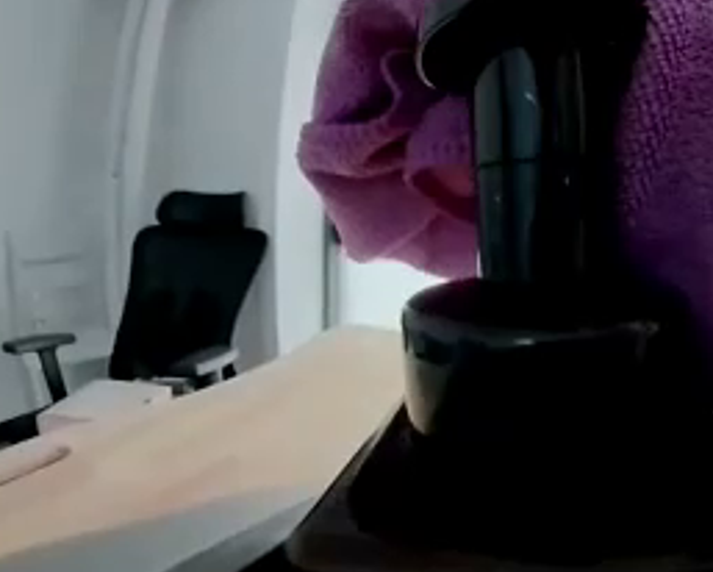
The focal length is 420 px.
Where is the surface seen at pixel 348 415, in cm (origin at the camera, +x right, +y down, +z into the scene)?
(-1.6, 17.0, 56.8)

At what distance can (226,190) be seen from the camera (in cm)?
164.9

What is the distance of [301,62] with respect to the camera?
1.45 meters

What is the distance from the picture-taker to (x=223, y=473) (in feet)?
1.48

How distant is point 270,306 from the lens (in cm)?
156.9

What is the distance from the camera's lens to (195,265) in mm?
1498

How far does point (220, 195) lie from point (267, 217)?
0.20 meters

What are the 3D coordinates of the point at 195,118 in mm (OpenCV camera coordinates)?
(-679, -654, 1720)

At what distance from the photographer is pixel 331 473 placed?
0.44 metres

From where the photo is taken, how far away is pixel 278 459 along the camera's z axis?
473mm

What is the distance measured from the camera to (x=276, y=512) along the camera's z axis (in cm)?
38.6

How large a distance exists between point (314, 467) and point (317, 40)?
59.40 inches

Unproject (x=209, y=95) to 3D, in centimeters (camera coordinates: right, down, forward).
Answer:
(-61.3, -72.3, 165.9)

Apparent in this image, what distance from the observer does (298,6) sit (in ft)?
4.54

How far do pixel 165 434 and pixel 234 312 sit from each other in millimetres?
910

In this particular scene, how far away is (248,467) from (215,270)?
110.7 centimetres

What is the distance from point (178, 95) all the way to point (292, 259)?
899mm

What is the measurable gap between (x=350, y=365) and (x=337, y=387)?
0.322ft
